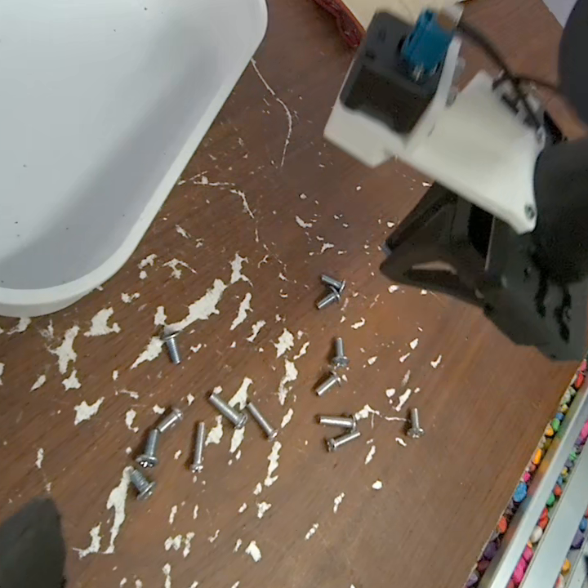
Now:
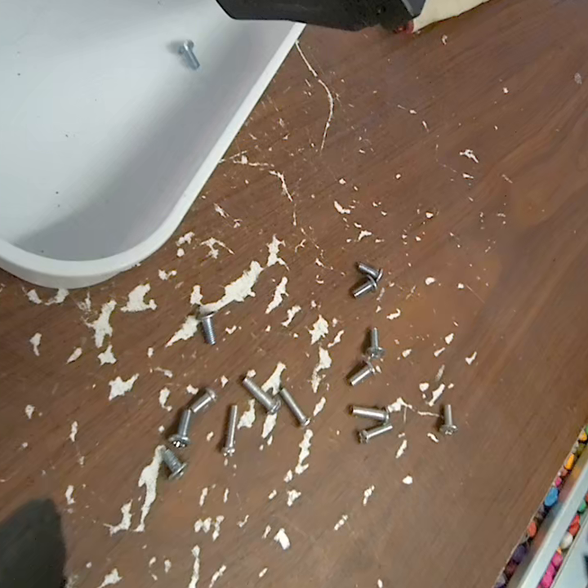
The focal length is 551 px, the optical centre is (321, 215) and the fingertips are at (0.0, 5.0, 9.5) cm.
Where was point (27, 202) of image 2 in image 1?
out of view
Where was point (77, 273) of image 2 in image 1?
[38, 301]
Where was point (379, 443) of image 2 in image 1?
[347, 451]
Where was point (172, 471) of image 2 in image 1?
[140, 491]
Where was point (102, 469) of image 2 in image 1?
[69, 494]
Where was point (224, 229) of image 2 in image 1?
[186, 249]
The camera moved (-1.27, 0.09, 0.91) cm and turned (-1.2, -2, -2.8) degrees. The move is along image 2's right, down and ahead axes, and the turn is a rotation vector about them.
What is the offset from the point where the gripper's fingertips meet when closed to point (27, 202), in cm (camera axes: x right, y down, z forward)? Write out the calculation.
Same point in image 1: out of view, so can't triangulate
Depth ≈ 27.1 cm
Right of the camera = (x − centre x) × depth / focal length = (27 − 321) × 27.1 / 551 = -14.5 cm
Down from the camera = (y − centre y) × depth / focal length = (202 − 215) × 27.1 / 551 = -0.6 cm
Offset = (right, down, depth) − fingertips = (-14.5, -0.6, 27.1) − (0.0, 5.0, 9.5) = (-14.5, -5.6, 17.6) cm
Is that point where the fingertips would close? no
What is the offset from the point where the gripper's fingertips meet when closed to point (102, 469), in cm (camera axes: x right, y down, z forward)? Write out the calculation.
Same point in image 1: (69, 494)
Lens distortion: small
With the camera's turn undone = (69, 494) rotated by (1.2, 2, 2.8) degrees = (82, 464)
Disparity in x = 82 − 102 = -20 px
Pixels from centre = 82 − 321 = -239 px
Depth = (focal length × move right − pixels from centre × move ahead) / disparity = (551 × (-1.27) − (-239) × 0.91) / (-20) = (-699.77 − (-217.49)) / (-20) = -482.28 / (-20) = 24.1 cm
Right of the camera ≈ -9.6 cm
Down from the camera ≈ 10.5 cm
Offset = (right, down, depth) − fingertips = (-9.6, 10.5, 24.1) − (0.0, 5.0, 9.5) = (-9.6, 5.5, 14.6) cm
Is that point where the fingertips would close? no
